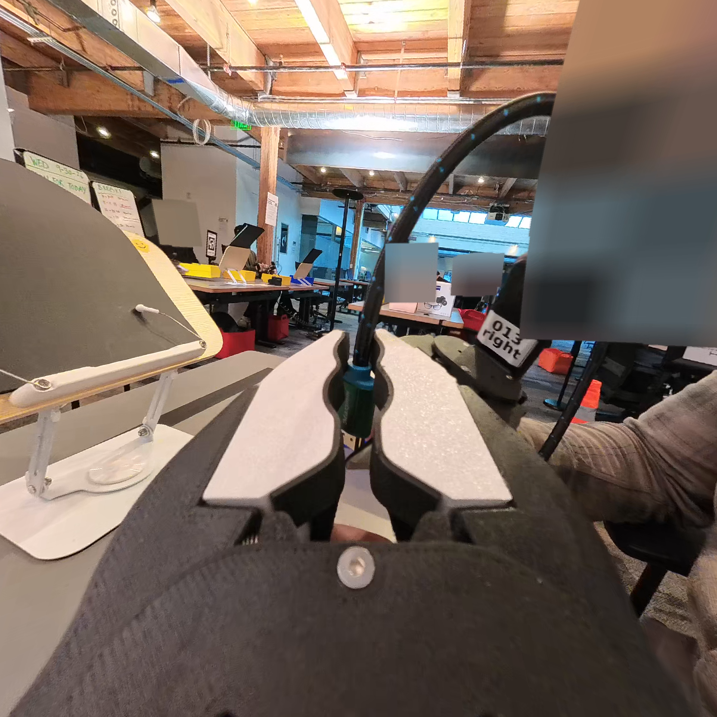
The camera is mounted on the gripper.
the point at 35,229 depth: 36.6 centimeters.
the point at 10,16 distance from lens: 288.3 centimeters.
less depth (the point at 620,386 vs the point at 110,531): The point at 110,531.
